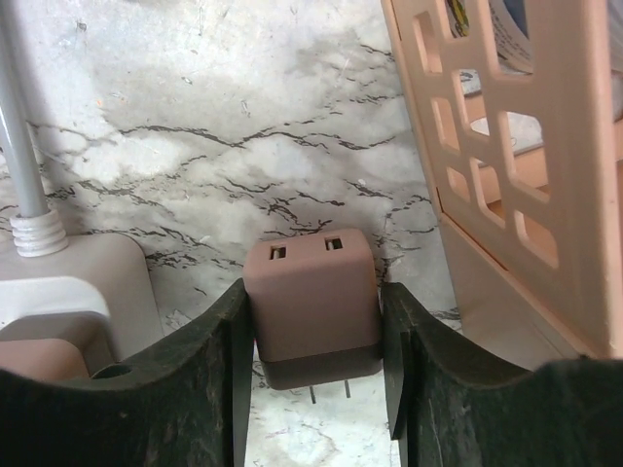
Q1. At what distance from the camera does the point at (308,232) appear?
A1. 148 millimeters

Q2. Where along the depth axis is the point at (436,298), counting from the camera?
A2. 161 millimeters

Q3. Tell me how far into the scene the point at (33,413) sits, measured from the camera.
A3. 42 millimeters

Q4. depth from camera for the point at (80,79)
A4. 128 millimeters

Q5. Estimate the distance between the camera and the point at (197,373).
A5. 78 millimeters

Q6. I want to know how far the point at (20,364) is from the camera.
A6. 101 millimeters

